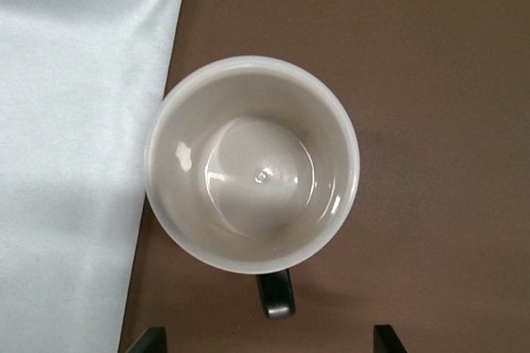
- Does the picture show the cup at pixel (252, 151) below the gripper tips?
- No.
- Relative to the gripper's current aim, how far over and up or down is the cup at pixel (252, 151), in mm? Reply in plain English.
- Just 16 mm to the left and 85 mm up.
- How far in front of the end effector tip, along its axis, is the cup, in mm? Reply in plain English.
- About 83 mm.
